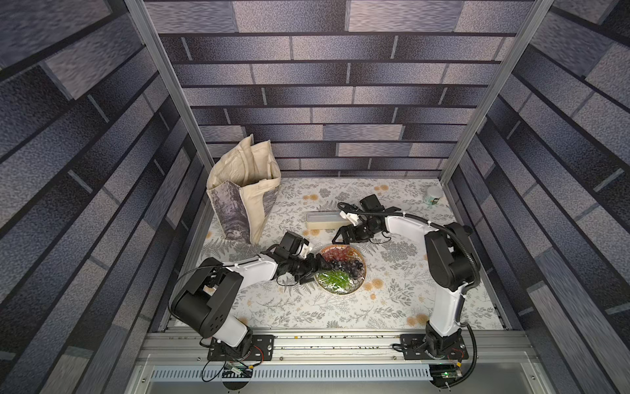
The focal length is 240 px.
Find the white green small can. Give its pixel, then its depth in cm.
(434, 193), 108.5 cm
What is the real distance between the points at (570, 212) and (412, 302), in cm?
52.0
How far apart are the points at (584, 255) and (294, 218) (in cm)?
91.9
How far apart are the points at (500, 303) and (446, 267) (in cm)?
60.1
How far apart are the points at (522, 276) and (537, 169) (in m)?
0.35
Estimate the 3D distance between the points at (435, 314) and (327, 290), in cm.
34.8
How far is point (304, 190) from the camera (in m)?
1.19
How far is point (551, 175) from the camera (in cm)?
68.7
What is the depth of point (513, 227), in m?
0.82
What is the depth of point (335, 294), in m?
0.82
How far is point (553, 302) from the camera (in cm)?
68.8
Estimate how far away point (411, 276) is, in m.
0.91
